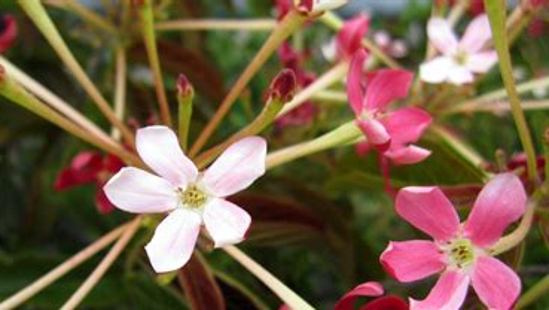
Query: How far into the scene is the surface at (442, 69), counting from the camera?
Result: 34.2 cm
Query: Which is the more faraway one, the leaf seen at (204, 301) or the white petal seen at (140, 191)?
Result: The leaf
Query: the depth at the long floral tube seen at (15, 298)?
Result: 31.6 cm
